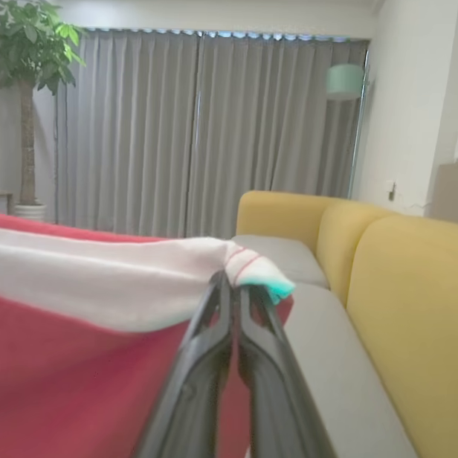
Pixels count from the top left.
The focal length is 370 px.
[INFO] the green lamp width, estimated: 0.28 meters
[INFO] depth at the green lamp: 2.83 meters
